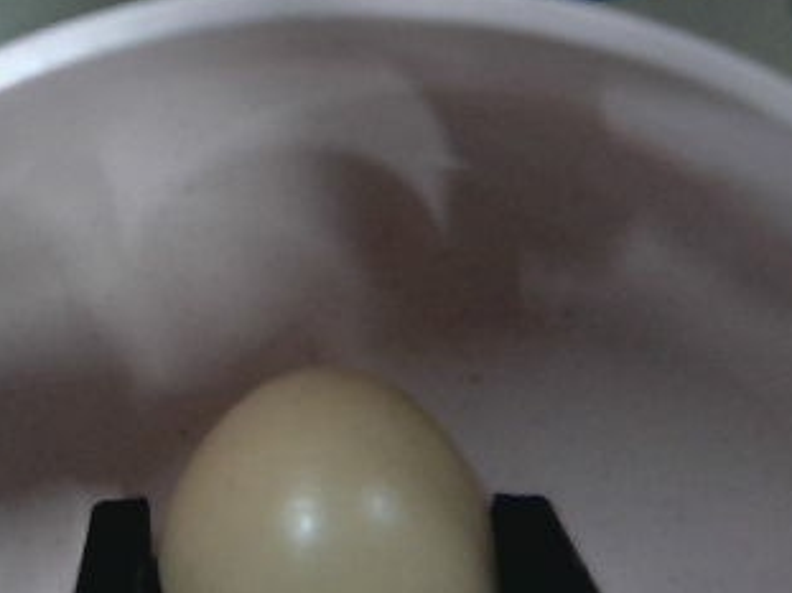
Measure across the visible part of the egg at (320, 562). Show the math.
Actual span ≈ 3.9 cm
Edges: (161, 562), (492, 562)
Apparent span = 492 − 161 = 331 px
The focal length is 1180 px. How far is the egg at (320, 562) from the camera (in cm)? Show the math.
Depth = focal length × actual span ÷ apparent span = 1180 × 3.9 ÷ 331 = 13.9 cm
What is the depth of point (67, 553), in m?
0.16
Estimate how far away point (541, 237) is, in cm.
14.4
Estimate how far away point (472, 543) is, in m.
0.14
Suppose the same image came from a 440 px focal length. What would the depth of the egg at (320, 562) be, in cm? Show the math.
Depth = focal length × actual span ÷ apparent span = 440 × 3.9 ÷ 331 = 5.2 cm
